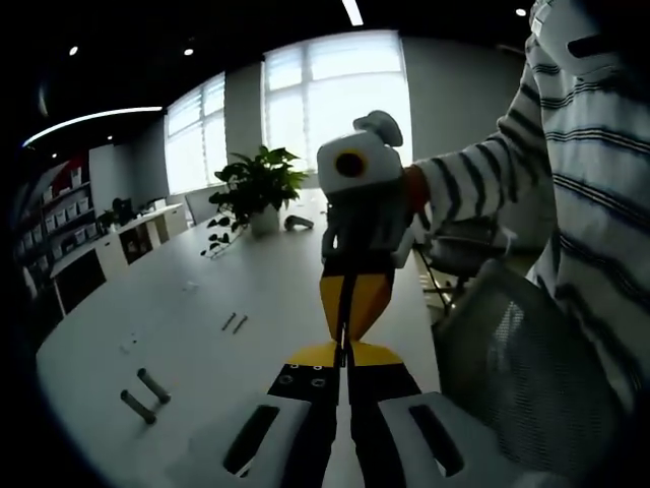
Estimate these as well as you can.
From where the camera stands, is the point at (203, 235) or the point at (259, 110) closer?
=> The point at (203, 235)
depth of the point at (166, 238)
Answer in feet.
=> 7.7 feet
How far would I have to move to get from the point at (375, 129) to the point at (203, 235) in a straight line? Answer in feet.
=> 3.3 feet
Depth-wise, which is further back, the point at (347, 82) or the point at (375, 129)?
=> The point at (347, 82)
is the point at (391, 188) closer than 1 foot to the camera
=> Yes
